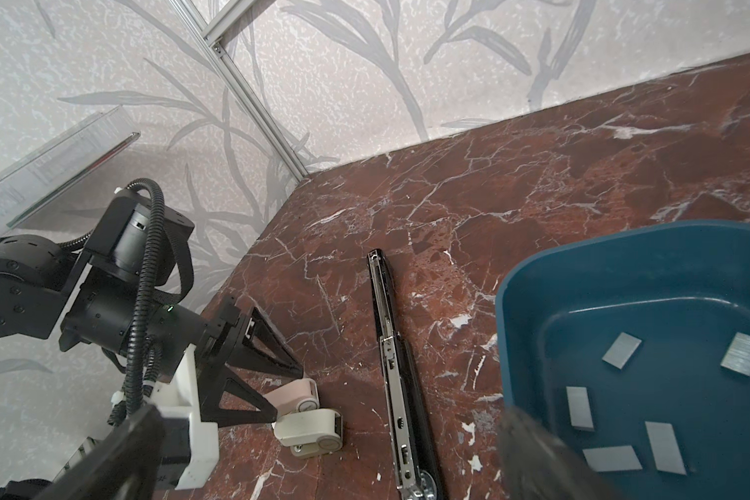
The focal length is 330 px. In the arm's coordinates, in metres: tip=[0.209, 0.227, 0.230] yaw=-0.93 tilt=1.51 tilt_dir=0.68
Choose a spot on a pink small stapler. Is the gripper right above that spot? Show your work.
Pink small stapler: pixel (292, 391)
Where the gripper would land: below the picture
Error right in the picture ≈ -0.164 m
Error up in the picture ≈ 0.177 m
Picture right, in the arm's axes = (cos(yaw), sin(yaw)) = (cos(-0.93), sin(-0.93)) = (0.598, -0.802)
Picture up, in the arm's axes = (-sin(yaw), cos(yaw)) = (0.802, 0.598)
Move = error right * picture right + error up * picture up = -0.164 * (0.598, -0.802) + 0.177 * (0.802, 0.598) = (0.044, 0.237) m
Target = tip + move = (0.209, 0.227) + (0.044, 0.237) = (0.253, 0.464) m
Length of the move = sqrt(0.044^2 + 0.237^2) = 0.241 m
Lined up (within 0.02 m)? 0.241 >= 0.02, so no
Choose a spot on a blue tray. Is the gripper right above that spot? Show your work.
Blue tray: pixel (526, 285)
Where the gripper would land: below the picture
Error right in the picture ≈ 0.092 m
Error up in the picture ≈ 0.160 m
Picture right, in the arm's axes = (cos(yaw), sin(yaw)) = (cos(-0.93), sin(-0.93)) = (0.598, -0.802)
Picture up, in the arm's axes = (-sin(yaw), cos(yaw)) = (0.802, 0.598)
Move = error right * picture right + error up * picture up = 0.092 * (0.598, -0.802) + 0.160 * (0.802, 0.598) = (0.183, 0.022) m
Target = tip + move = (0.209, 0.227) + (0.183, 0.022) = (0.392, 0.249) m
Length of the move = sqrt(0.183^2 + 0.022^2) = 0.184 m
Lined up (within 0.02 m)? 0.184 >= 0.02, so no
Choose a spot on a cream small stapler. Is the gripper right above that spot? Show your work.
Cream small stapler: pixel (309, 431)
Where the gripper would land: below the picture
Error right in the picture ≈ -0.139 m
Error up in the picture ≈ 0.127 m
Picture right, in the arm's axes = (cos(yaw), sin(yaw)) = (cos(-0.93), sin(-0.93)) = (0.598, -0.802)
Picture up, in the arm's axes = (-sin(yaw), cos(yaw)) = (0.802, 0.598)
Move = error right * picture right + error up * picture up = -0.139 * (0.598, -0.802) + 0.127 * (0.802, 0.598) = (0.019, 0.187) m
Target = tip + move = (0.209, 0.227) + (0.019, 0.187) = (0.228, 0.414) m
Length of the move = sqrt(0.019^2 + 0.187^2) = 0.188 m
Lined up (within 0.02 m)? 0.188 >= 0.02, so no
